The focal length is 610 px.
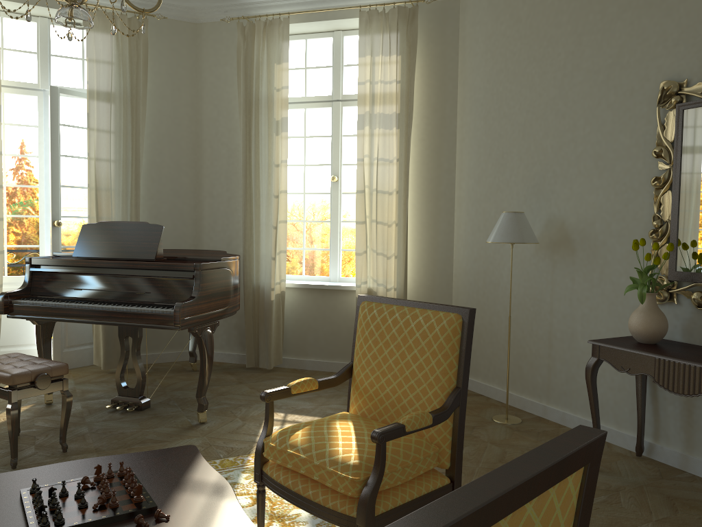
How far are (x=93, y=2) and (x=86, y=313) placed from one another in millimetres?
3288

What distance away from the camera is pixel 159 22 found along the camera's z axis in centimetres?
608

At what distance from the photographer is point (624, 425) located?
158 inches

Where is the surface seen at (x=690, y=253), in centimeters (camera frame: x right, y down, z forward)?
(198, -6, 354)

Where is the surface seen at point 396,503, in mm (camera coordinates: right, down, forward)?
(170, 893, 2265)

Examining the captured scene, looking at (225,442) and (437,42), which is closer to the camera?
(225,442)

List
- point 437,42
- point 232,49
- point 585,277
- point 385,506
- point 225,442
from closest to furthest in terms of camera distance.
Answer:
point 385,506, point 225,442, point 585,277, point 437,42, point 232,49

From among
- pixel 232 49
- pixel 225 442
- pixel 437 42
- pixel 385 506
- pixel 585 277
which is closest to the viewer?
pixel 385 506

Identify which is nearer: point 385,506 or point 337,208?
point 385,506

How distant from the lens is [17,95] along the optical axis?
229 inches

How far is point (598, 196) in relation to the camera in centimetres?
417

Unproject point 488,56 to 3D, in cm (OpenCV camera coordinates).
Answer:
(116, -175, 514)

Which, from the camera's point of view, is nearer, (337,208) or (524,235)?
(524,235)

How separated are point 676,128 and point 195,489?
329 cm

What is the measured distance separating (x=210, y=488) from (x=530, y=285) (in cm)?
329

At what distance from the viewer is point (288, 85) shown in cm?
632

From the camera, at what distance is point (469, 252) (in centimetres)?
540

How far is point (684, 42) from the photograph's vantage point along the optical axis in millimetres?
3612

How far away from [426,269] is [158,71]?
3324 mm

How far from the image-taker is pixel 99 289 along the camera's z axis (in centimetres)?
436

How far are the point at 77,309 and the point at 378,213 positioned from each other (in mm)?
2676

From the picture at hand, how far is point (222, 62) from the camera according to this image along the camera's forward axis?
20.3ft

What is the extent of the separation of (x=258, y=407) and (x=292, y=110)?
314 centimetres
